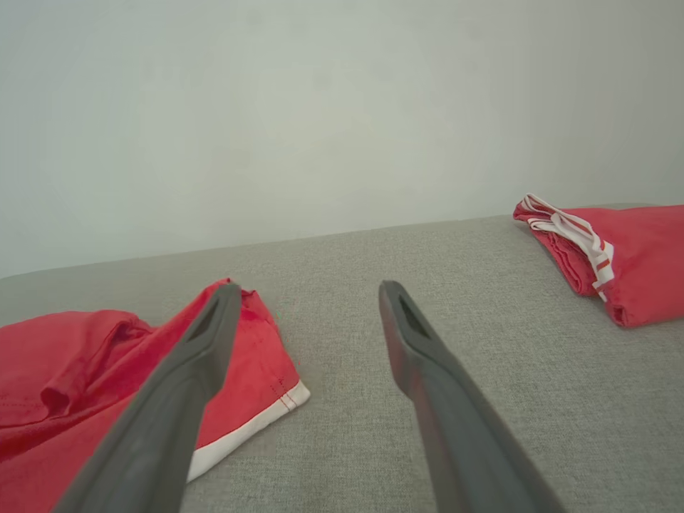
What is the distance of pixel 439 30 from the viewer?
487 millimetres

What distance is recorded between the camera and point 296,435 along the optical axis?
0.192 metres

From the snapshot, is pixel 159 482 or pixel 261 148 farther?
pixel 261 148

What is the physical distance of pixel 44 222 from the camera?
645mm

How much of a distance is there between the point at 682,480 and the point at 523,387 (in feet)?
0.254

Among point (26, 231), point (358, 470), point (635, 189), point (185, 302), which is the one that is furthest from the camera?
point (26, 231)

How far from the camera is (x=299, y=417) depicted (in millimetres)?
202

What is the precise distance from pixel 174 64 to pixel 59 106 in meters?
0.225

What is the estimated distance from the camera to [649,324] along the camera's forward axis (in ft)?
0.759

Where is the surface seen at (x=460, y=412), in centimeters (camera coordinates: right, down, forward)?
(2.4, 3.1, 6.8)

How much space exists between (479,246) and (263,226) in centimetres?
38.6

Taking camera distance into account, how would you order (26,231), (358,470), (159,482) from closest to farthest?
(159,482), (358,470), (26,231)

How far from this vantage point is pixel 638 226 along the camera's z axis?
296 millimetres

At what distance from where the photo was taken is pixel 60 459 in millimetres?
178

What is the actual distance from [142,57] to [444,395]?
645 mm

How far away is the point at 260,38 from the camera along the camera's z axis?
1.650 ft

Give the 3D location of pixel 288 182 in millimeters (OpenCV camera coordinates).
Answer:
(-90, -124, 585)

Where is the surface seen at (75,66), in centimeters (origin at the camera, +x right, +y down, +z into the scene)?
(-41.9, -30.1, 52.9)

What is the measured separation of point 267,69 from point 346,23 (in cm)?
12.6

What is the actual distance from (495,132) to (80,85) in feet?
2.139

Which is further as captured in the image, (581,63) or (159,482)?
(581,63)

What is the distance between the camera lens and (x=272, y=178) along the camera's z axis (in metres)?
0.584

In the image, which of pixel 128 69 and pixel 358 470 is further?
pixel 128 69
